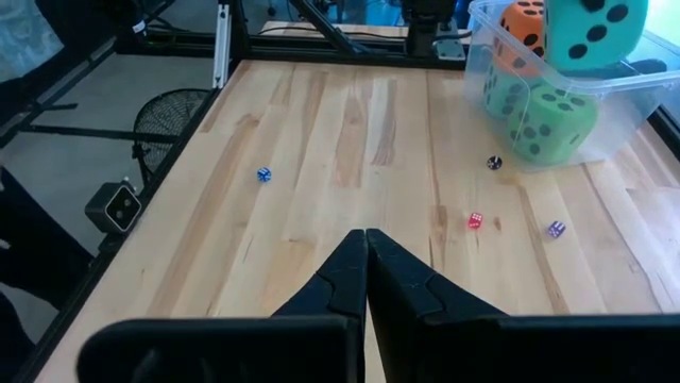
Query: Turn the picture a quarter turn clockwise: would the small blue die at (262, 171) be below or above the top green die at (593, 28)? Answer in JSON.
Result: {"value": "above"}
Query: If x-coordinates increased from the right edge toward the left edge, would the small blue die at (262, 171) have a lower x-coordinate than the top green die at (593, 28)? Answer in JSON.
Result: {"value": "no"}
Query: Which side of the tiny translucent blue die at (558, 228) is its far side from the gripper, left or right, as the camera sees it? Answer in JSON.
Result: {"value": "right"}
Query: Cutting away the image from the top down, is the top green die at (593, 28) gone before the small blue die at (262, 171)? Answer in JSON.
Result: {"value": "yes"}
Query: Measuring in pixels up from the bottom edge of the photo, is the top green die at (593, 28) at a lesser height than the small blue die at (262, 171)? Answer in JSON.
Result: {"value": "no"}
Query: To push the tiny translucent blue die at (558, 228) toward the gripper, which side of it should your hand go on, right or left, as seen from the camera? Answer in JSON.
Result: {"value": "right"}
